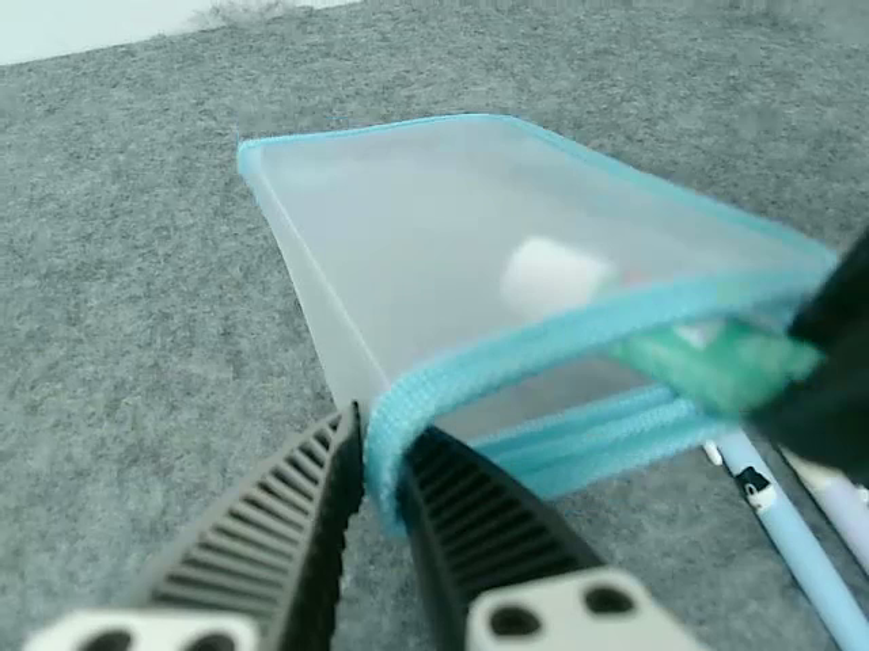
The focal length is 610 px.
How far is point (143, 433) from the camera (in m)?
0.215
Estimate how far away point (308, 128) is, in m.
0.313
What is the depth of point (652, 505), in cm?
20.2
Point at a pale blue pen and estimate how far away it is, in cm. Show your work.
Position in the image: (794, 536)
Edges: (778, 551), (810, 530)
Apparent span = √((810 - 778)² + (551 - 530)²) = 38 px
True span ≈ 1.2 cm
Depth = focal length · true span / apparent span = 610 · 1.2 / 38 = 19.3 cm
